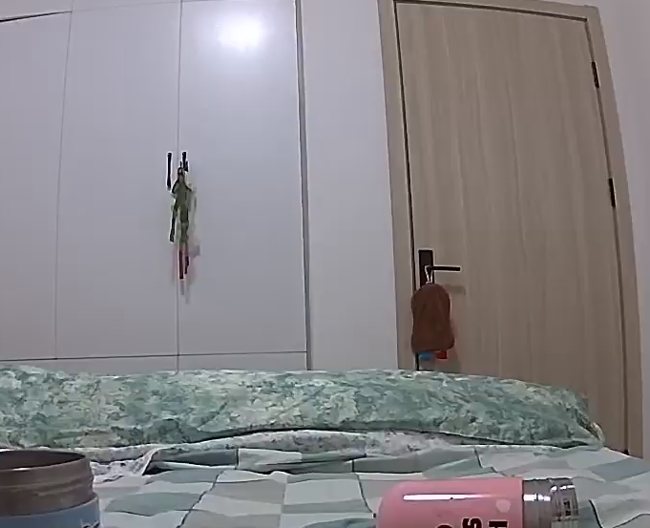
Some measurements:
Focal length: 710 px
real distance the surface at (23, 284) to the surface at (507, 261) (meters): 1.70
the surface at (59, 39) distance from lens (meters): 2.50
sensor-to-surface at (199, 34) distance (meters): 2.54
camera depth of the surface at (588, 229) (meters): 2.54
